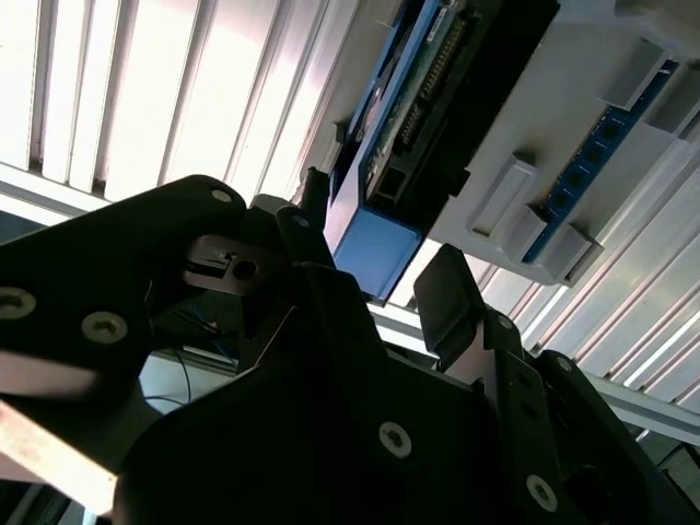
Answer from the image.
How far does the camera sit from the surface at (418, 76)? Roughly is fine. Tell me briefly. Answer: The depth is 122 mm.
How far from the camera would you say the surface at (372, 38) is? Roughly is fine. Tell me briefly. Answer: I'd say 240 mm.
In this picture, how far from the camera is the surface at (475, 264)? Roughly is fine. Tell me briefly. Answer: Somewhere near 320 mm.
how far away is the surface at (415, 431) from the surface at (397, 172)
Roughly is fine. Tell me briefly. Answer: That's roughly 78 mm.
